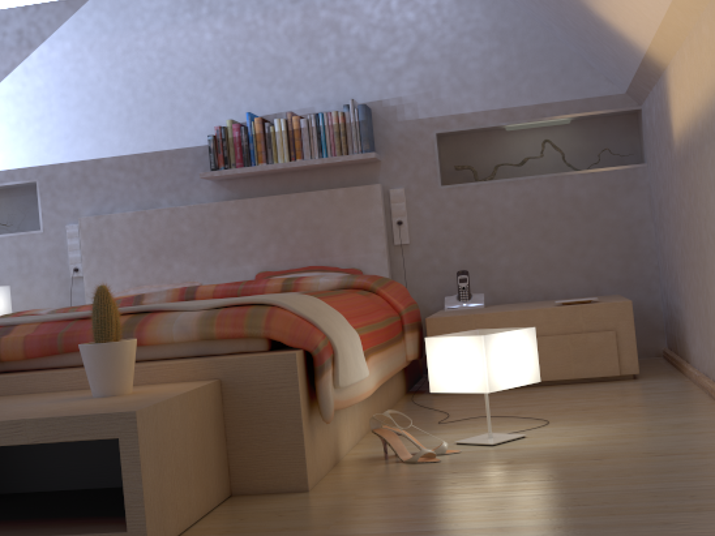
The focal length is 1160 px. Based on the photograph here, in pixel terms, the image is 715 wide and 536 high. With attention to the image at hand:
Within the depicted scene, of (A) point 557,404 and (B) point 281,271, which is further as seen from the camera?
(B) point 281,271

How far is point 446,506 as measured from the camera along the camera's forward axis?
2.65m

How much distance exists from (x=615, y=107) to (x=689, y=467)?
10.6 ft

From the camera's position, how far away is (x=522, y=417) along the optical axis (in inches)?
158

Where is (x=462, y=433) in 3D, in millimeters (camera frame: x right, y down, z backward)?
(337, 534, -3773)

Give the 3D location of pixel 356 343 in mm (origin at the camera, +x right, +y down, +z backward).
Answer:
(-3, 231, -3554)

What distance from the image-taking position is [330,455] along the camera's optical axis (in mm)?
3302

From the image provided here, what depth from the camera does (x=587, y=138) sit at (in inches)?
241

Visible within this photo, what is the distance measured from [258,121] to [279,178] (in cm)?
35

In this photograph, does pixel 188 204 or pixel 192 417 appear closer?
pixel 192 417

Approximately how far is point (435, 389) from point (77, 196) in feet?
10.9

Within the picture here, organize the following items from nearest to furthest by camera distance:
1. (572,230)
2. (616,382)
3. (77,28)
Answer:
(616,382) → (572,230) → (77,28)

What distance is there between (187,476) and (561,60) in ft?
12.5

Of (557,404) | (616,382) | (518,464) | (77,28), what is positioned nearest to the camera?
(518,464)

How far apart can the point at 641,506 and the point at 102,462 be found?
1341 mm

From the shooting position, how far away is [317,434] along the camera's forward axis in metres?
3.15

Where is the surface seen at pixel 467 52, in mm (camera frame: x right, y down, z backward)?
(558, -1096, -5921)

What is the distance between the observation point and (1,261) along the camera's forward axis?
249 inches

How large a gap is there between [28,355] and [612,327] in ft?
8.60

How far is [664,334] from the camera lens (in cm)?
578

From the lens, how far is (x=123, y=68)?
6.20 meters

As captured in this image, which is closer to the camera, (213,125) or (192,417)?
(192,417)

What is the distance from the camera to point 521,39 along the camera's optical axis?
588 cm
